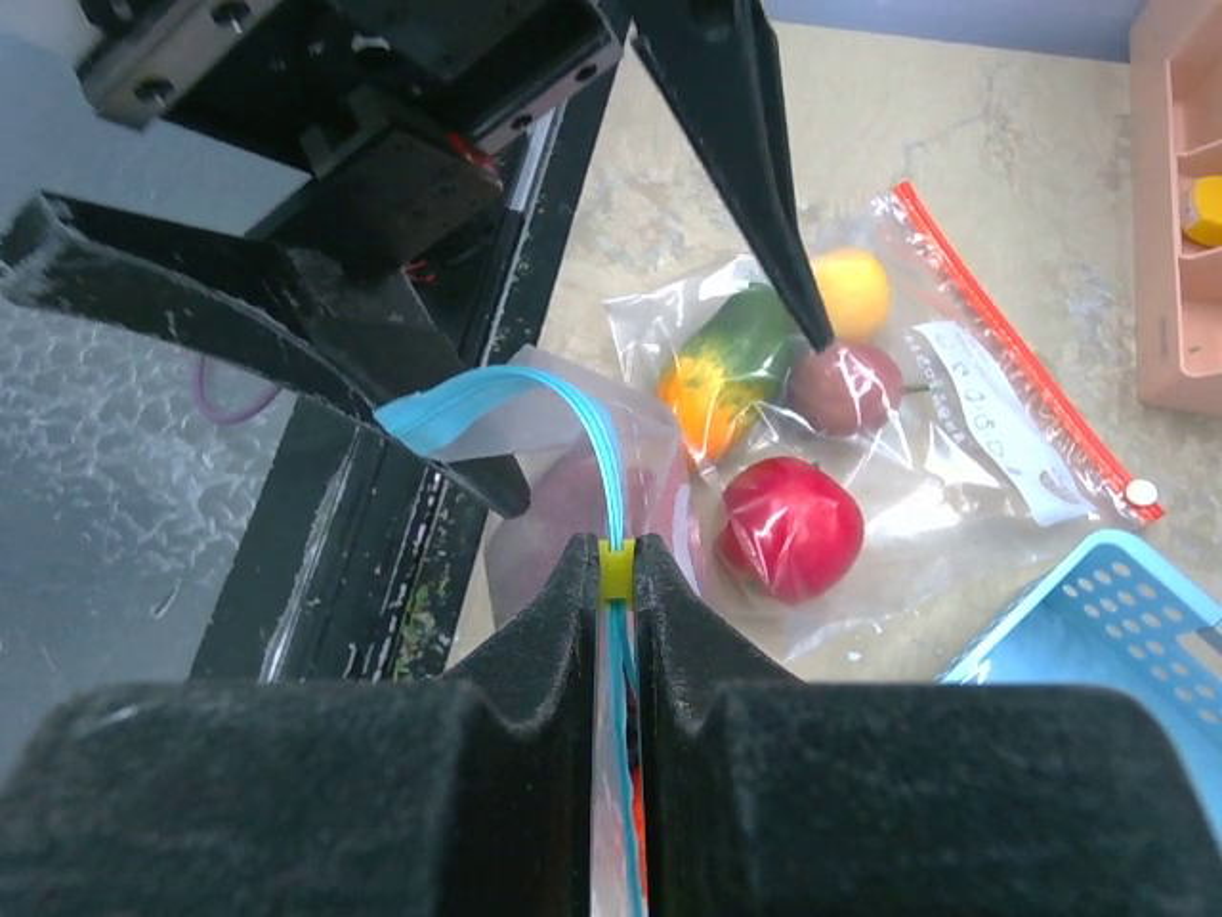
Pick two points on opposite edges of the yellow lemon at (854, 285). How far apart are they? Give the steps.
Actual size ≈ 5.6 cm
Edges: (841, 248), (872, 335)
Apparent size = √((872 − 841)² + (335 − 248)²) = 92 px
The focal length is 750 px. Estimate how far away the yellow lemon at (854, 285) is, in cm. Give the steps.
Distance = focal length × actual size / apparent size = 750 × 5.6 / 92 = 45.7 cm
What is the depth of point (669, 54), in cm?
12.7
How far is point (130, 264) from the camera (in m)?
0.132
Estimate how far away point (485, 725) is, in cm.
4.0
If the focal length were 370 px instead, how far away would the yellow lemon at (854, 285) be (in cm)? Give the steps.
Distance = focal length × actual size / apparent size = 370 × 5.6 / 92 = 22.5 cm
